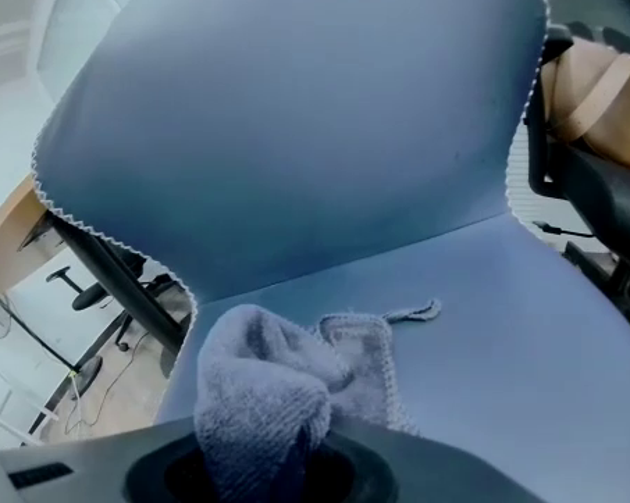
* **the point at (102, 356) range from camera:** 91.2 centimeters
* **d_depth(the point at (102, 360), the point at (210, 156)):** 72.0 centimeters
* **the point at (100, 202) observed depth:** 12.7 centimeters
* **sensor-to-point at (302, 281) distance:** 19.8 centimeters
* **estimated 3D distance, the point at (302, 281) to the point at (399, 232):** 9.7 centimeters
